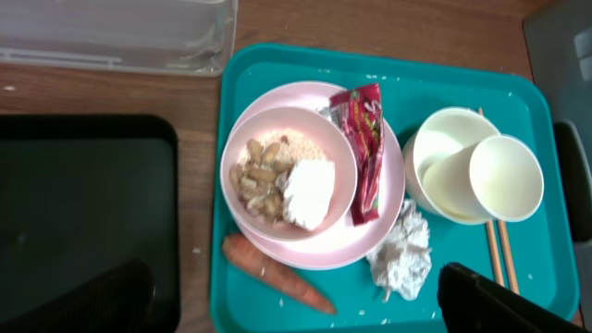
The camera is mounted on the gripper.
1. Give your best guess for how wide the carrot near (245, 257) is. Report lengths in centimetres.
Looks like 2 centimetres.
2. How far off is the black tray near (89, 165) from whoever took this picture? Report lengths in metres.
The camera is 0.27 metres from the black tray near (89, 165).
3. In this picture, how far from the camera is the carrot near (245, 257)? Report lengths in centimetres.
26 centimetres, roughly.
